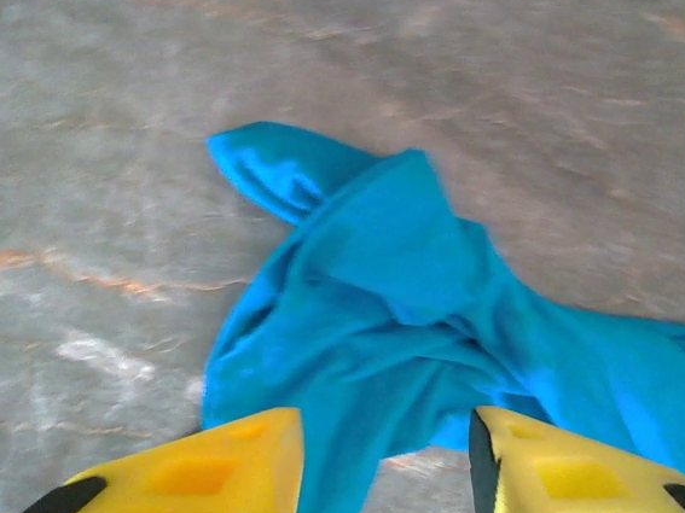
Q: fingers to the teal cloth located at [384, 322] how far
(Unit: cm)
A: Around 15.1 centimetres.
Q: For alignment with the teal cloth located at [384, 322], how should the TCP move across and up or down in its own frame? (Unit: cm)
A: Left by 0.1 centimetres, down by 6.5 centimetres.
